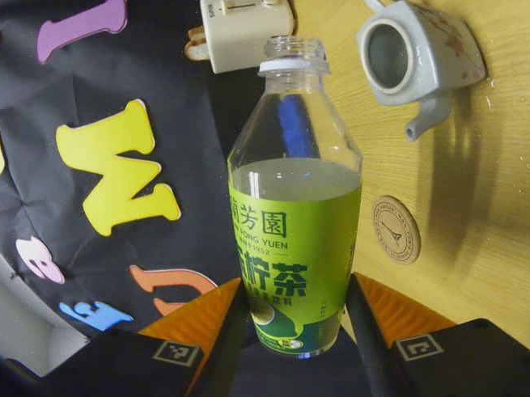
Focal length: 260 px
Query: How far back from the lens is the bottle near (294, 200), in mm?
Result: 92 millimetres
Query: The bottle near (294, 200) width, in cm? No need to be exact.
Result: 5 centimetres
